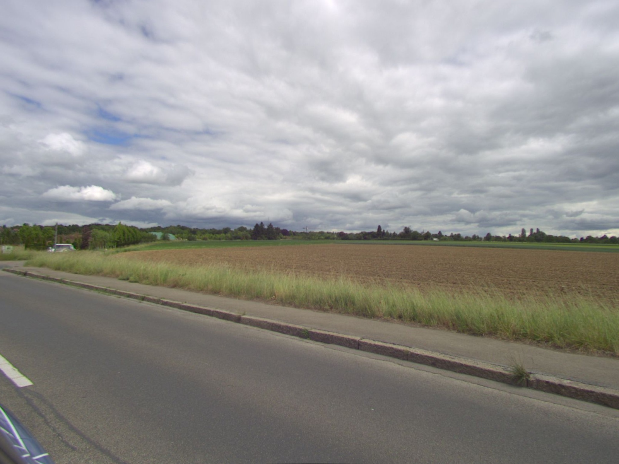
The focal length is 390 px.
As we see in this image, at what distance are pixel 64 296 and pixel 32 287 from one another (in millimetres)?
3503

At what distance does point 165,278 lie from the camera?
13690 mm

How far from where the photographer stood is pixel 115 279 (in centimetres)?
1580

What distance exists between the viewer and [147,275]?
1451cm

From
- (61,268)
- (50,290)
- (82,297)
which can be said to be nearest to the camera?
(82,297)

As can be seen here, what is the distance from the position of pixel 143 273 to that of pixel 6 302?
5052 mm

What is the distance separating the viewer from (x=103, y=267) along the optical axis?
696 inches

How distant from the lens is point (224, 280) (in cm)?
1166

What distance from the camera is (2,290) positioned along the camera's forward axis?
1262 centimetres

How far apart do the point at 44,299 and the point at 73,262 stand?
11.0 m

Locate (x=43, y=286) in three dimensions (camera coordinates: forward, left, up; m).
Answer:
(14.13, 9.61, -1.93)

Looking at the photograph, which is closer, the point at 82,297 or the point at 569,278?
the point at 82,297

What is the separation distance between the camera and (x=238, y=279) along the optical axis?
11.4 meters

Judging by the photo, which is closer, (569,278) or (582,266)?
(569,278)

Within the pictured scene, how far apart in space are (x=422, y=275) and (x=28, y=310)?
2605cm

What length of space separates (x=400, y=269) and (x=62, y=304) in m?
29.7

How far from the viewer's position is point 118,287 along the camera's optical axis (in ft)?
42.5

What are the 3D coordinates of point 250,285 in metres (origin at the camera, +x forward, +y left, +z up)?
(11.06, 1.68, -1.48)

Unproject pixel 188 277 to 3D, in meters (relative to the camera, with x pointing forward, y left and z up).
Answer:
(12.87, 3.99, -1.48)

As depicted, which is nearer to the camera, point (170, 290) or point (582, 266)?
point (170, 290)

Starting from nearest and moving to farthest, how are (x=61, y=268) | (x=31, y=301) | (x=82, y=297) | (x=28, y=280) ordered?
1. (x=31, y=301)
2. (x=82, y=297)
3. (x=28, y=280)
4. (x=61, y=268)

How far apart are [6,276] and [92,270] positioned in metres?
4.62

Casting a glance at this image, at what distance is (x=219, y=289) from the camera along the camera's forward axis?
36.3ft
